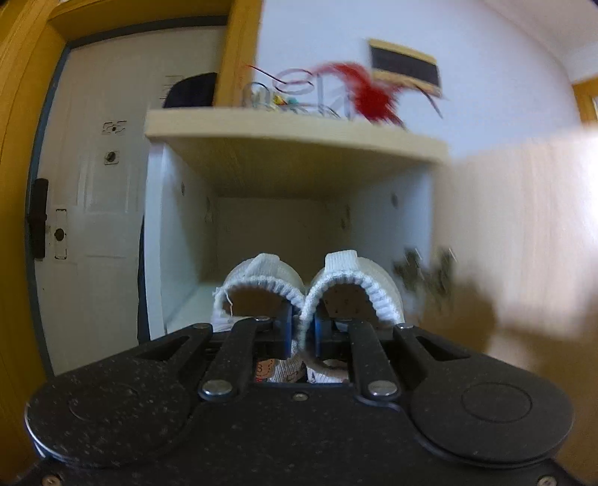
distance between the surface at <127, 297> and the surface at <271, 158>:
88.8 cm.
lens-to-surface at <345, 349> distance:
8.9 cm.
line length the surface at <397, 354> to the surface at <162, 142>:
25.1 cm.
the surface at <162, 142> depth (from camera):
22.3 cm.
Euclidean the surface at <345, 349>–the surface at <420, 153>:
23.9 cm.
